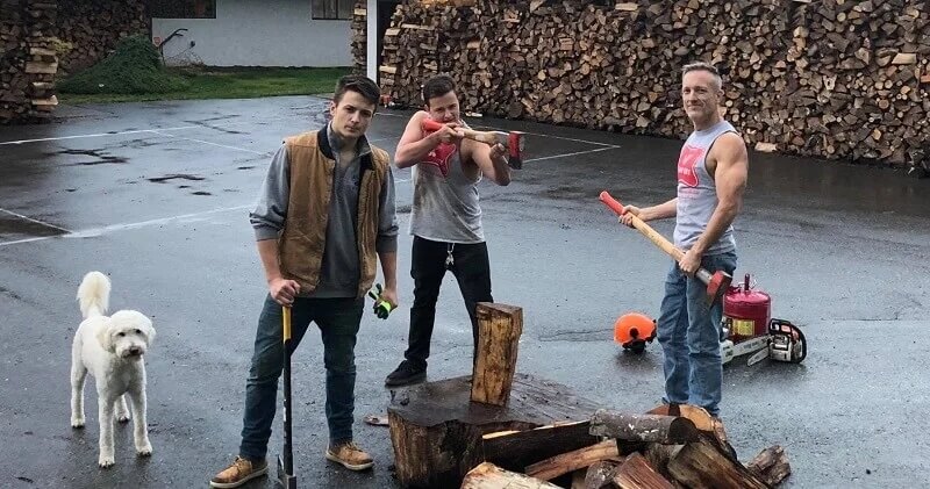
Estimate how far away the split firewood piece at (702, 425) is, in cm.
491.0
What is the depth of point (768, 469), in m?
5.488
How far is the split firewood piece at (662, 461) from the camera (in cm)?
466.0
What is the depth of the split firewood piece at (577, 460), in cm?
487.9
